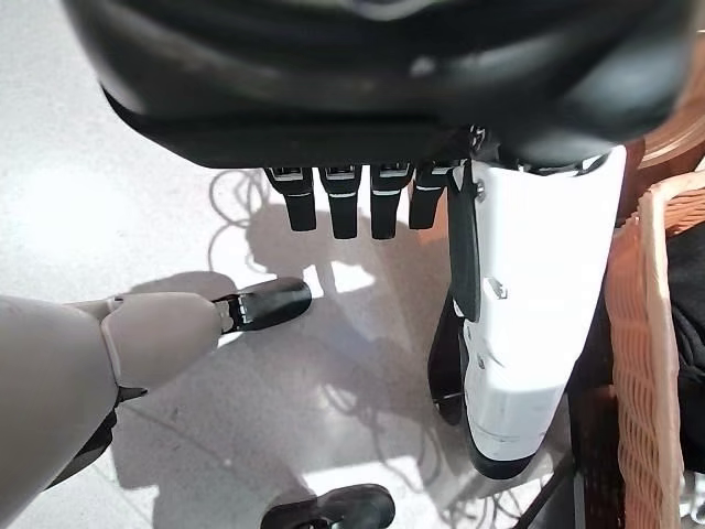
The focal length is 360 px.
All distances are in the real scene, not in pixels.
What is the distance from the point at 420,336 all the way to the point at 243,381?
0.257m

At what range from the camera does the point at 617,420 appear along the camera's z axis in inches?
9.52

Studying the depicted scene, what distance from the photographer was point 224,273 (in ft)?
1.614

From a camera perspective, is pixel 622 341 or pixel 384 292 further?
pixel 384 292

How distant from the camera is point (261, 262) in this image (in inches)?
19.81

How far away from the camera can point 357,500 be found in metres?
0.473

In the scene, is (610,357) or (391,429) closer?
(610,357)

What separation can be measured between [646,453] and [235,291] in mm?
451

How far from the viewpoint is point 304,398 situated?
0.494 m

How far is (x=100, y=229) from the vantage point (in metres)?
0.468

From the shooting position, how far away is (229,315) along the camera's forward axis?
43.6cm

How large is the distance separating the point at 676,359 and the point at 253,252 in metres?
0.455

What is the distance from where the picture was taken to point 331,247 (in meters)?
0.525

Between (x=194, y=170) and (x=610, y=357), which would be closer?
(x=610, y=357)

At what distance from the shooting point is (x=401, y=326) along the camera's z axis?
0.530 metres

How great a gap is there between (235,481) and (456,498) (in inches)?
12.34

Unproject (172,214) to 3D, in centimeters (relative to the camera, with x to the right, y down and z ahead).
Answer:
(-26.0, -6.3, 48.7)

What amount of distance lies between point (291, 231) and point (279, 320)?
0.128m

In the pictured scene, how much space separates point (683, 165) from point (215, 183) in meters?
0.622

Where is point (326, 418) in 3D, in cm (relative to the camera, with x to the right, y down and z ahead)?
(-4.9, 22.0, 49.6)

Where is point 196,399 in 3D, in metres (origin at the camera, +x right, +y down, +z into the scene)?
(-0.218, 0.184, 0.469)
